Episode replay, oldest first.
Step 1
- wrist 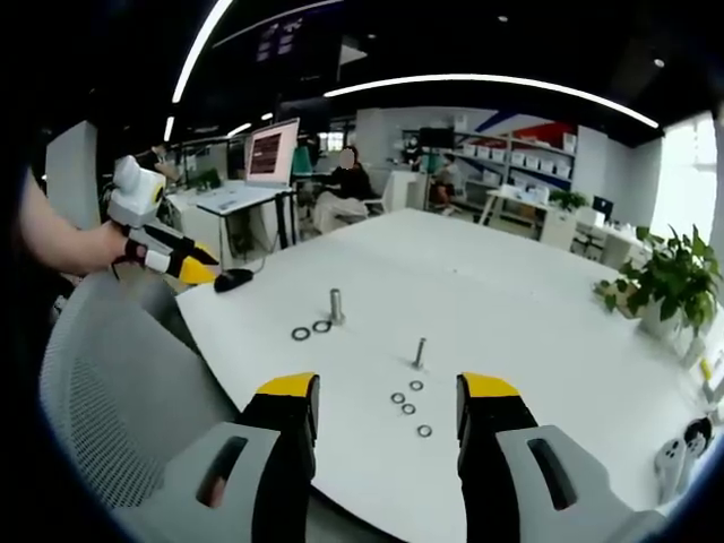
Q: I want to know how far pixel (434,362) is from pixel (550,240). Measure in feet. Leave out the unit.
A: 9.4
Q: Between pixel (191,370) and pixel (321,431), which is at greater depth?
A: pixel (191,370)
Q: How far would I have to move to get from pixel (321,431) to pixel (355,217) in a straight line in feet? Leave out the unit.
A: 7.8
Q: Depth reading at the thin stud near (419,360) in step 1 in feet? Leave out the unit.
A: 1.1
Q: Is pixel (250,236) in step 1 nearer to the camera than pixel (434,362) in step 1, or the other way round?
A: pixel (434,362) in step 1
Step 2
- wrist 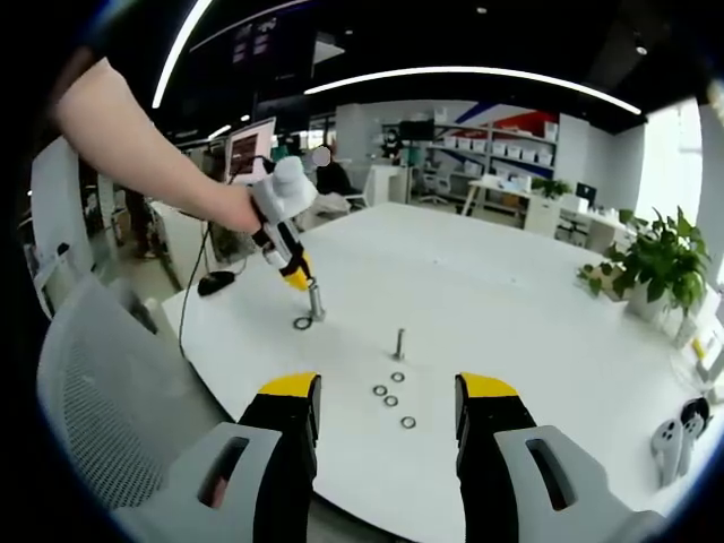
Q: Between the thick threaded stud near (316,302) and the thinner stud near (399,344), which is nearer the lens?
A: thinner stud
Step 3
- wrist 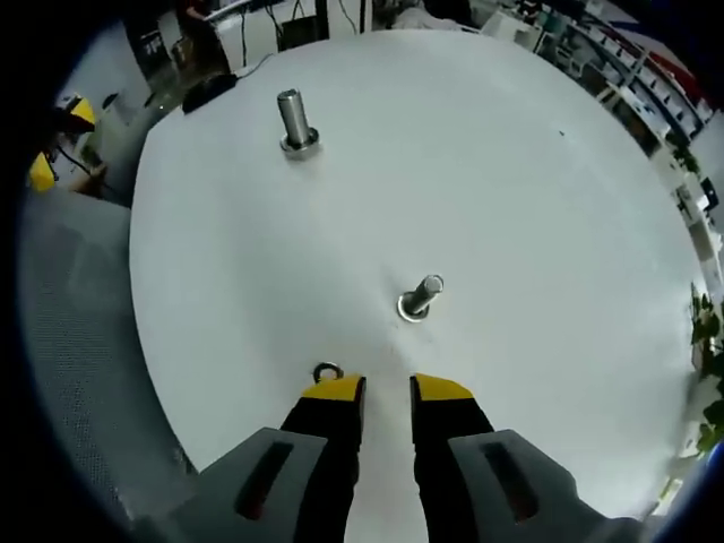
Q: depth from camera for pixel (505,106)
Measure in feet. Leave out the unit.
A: 0.8
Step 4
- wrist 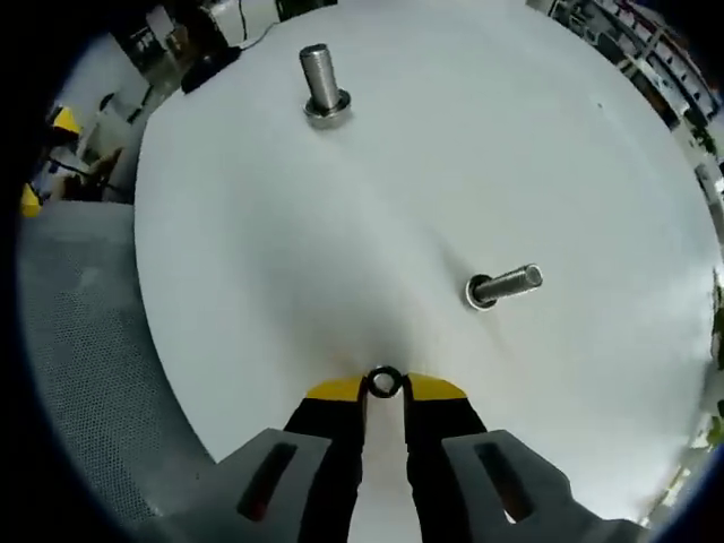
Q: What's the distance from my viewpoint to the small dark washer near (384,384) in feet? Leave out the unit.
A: 0.4
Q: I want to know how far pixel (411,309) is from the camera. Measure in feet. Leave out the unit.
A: 0.4
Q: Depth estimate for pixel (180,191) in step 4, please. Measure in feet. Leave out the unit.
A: 0.5
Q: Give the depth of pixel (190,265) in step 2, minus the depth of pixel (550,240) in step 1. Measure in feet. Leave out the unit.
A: -2.2
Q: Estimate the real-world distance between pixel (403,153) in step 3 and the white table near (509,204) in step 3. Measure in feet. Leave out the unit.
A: 0.3
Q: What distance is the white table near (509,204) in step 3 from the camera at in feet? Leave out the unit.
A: 0.6
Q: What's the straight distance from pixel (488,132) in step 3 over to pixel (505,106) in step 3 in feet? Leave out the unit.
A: 0.3
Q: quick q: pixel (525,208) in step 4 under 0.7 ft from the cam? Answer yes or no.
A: Yes
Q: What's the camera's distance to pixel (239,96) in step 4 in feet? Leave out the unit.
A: 0.6
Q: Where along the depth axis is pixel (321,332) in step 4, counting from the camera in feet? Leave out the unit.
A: 0.4
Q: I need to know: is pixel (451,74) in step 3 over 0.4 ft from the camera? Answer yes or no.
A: Yes
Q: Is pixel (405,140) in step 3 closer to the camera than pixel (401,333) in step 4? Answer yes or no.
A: No
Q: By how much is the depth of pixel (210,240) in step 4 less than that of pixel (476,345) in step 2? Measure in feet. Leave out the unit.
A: 0.7
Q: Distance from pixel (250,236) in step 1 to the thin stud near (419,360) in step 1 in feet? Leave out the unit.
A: 8.2
